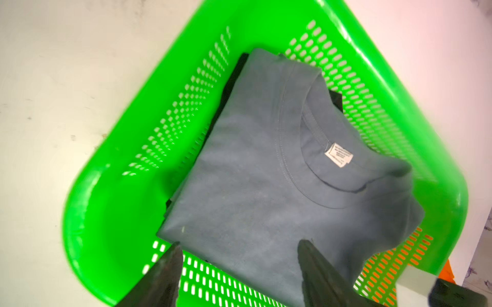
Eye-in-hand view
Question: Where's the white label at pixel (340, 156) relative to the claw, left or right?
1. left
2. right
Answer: 2

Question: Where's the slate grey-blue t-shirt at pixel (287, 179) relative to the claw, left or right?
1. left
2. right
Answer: 2

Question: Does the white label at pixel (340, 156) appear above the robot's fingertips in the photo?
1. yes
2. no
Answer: 1

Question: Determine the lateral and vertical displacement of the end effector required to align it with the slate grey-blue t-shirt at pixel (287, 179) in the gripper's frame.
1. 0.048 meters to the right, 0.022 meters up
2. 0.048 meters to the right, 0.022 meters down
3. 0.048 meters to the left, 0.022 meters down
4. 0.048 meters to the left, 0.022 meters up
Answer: 2

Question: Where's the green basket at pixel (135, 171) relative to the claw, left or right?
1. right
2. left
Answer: 2

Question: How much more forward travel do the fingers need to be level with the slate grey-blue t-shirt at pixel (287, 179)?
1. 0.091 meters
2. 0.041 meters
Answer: 1

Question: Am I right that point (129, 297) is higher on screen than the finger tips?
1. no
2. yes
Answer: 1

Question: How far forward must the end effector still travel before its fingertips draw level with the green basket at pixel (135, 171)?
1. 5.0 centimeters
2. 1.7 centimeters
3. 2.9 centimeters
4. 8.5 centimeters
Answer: 1

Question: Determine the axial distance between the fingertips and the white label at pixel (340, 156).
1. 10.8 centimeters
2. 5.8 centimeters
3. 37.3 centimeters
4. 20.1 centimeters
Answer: 1

